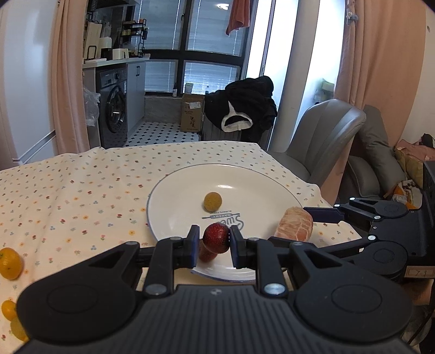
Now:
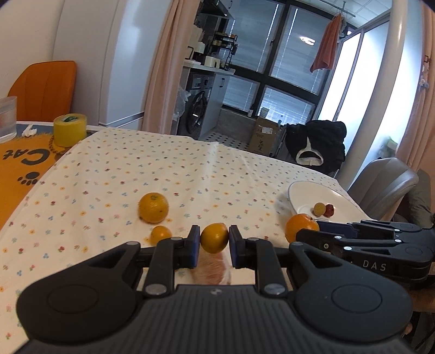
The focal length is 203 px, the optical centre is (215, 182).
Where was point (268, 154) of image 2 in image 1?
[202, 128]
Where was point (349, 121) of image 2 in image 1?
[275, 73]
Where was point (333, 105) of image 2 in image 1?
[256, 62]
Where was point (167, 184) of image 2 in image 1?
[30, 225]
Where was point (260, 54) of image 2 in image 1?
[173, 31]
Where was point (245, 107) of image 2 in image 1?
[169, 87]
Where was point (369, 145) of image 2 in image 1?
[302, 92]
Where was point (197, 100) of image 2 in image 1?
[111, 97]
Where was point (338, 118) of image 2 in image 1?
[264, 73]
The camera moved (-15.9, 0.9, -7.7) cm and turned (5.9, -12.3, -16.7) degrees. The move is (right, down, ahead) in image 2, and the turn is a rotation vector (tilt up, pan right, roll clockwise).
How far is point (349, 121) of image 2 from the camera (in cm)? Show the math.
Same point in image 1: (275, 73)
Lens distortion: too large to triangulate
Depth by eye ≈ 134.9 cm
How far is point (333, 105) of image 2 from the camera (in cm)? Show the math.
Same point in image 1: (256, 62)
Lens distortion: too large to triangulate
Depth by eye ≈ 178.2 cm
